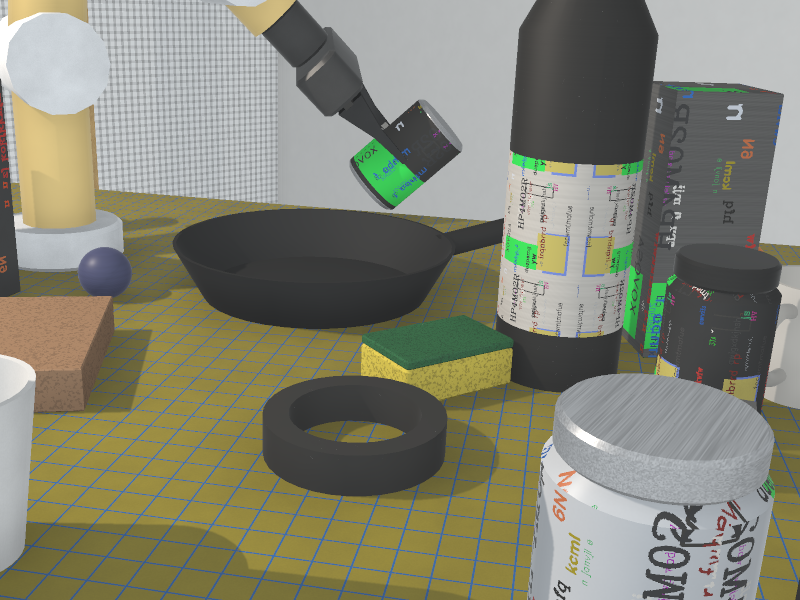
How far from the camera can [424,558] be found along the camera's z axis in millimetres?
445

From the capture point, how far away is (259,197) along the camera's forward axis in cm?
461.7

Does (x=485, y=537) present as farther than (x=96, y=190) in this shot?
No

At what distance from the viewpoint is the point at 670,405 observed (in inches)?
12.25

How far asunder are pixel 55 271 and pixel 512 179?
0.44 metres

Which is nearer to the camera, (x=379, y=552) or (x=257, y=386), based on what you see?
(x=379, y=552)

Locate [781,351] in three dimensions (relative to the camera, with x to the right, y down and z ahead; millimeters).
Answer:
(253, 34, 624)

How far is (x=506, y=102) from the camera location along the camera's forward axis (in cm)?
349.2

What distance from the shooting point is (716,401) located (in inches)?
12.43

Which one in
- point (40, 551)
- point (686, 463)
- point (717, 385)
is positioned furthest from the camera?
point (717, 385)

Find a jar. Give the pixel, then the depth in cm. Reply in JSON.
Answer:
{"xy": [651, 493], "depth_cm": 27.8}

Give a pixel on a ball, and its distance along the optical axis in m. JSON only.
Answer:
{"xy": [105, 272], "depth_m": 0.755}

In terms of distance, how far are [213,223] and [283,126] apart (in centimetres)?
378.5

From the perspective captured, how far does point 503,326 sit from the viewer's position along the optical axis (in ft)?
2.13

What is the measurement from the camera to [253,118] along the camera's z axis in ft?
14.68

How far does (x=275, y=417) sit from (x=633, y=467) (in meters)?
0.29

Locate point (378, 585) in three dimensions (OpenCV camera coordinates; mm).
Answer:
(-10, 128, 424)

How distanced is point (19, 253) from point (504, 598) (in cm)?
59.3

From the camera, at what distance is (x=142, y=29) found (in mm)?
3984
